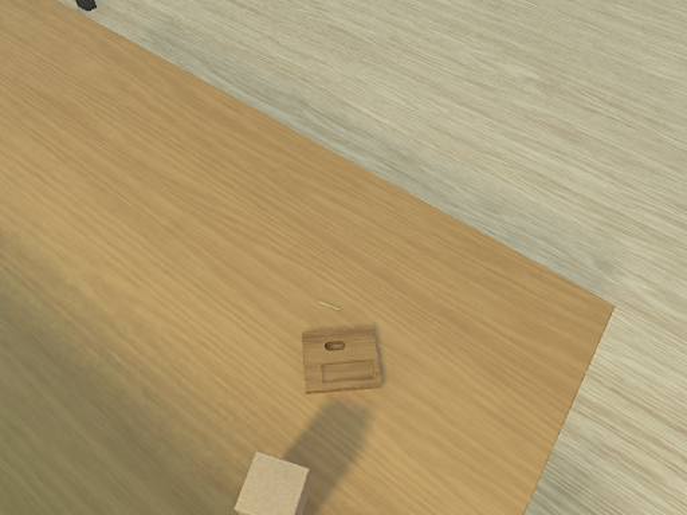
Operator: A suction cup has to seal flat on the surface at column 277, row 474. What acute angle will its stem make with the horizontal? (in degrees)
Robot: 90 deg
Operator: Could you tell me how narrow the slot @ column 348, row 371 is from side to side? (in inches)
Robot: 1 inch
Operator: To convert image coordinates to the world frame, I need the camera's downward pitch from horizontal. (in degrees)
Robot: 54 deg
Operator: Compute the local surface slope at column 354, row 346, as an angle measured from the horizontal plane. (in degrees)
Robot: 0 deg
